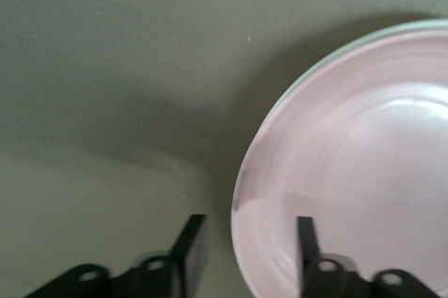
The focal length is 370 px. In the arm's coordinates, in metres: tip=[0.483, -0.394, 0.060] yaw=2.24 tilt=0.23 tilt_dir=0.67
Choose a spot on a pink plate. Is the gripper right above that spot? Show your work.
Pink plate: at (423, 142)
Going straight down, the gripper lands at: (254, 209)
Error right in the image ≈ 0.092 m
Error up in the image ≈ 0.032 m
Image right, in the arm's axes = (cos(yaw), sin(yaw)) = (cos(2.24), sin(2.24)) = (-0.620, 0.784)
Image up, in the arm's axes = (-sin(yaw), cos(yaw)) = (-0.784, -0.620)
Move = error right × image right + error up × image up = 0.092 × (-0.620, 0.784) + 0.032 × (-0.784, -0.620) = (-0.082, 0.052) m
New position = tip + move = (0.483, -0.394) + (-0.082, 0.052) = (0.401, -0.342) m
Distance to move = √((-0.082)² + 0.052²) = 0.097 m
Lined up (within 0.02 m)? 0.097 ≥ 0.02, so no
